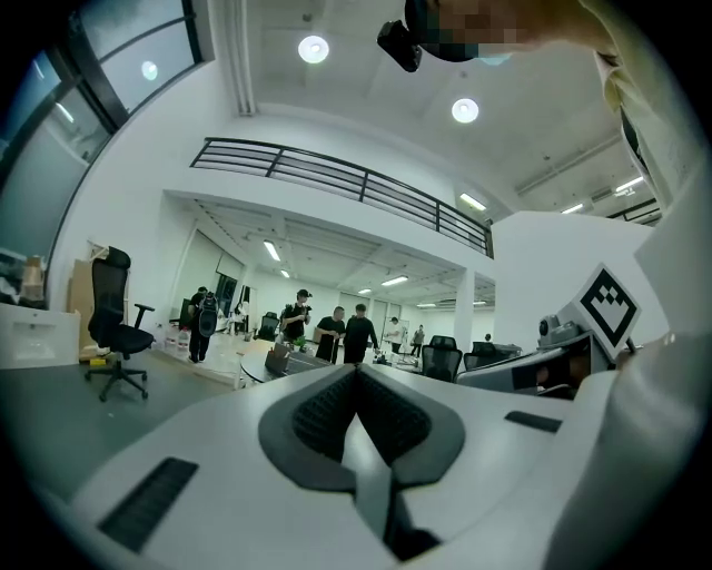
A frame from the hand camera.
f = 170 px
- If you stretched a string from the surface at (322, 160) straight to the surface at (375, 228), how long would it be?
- Close to 1673 millimetres.
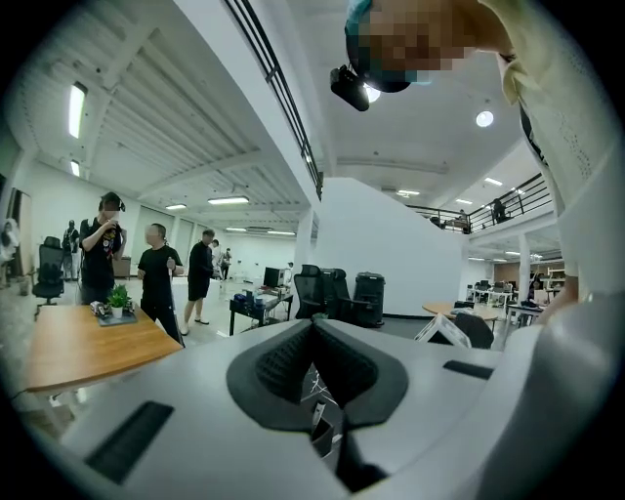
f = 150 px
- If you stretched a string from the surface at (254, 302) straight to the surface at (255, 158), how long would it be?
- Close to 2180 millimetres.
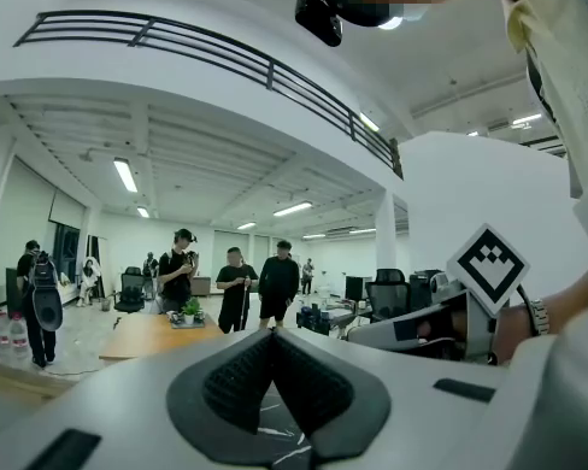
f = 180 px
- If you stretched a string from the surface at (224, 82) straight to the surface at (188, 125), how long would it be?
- Close to 747 millimetres.
